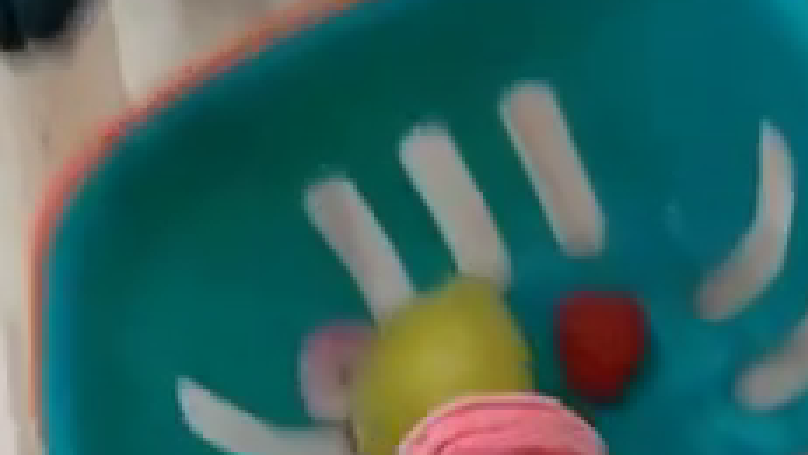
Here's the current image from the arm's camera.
Prompt: how far away is the red fruit @ 599,316 from the camera in this shot
(Unit: inches) A rough figure will do. Say it as you would aloud.
Response: eleven inches

